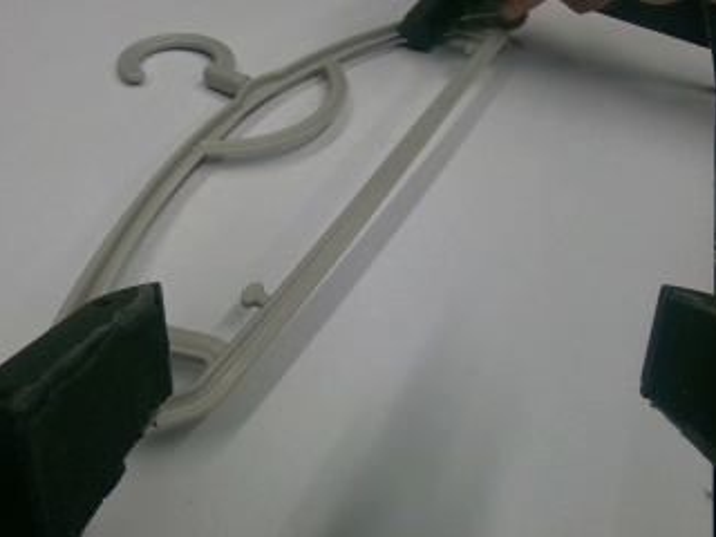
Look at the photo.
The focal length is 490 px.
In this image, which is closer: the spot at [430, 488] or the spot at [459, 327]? the spot at [430, 488]
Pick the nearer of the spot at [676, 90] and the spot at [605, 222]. the spot at [605, 222]
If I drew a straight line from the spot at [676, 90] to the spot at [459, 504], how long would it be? around 35.7 cm
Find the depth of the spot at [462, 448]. around 17.3 cm
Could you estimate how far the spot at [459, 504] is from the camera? around 16.1 cm
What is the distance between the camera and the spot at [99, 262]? around 19.7 cm
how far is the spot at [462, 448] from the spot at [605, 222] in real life around 15.6 cm
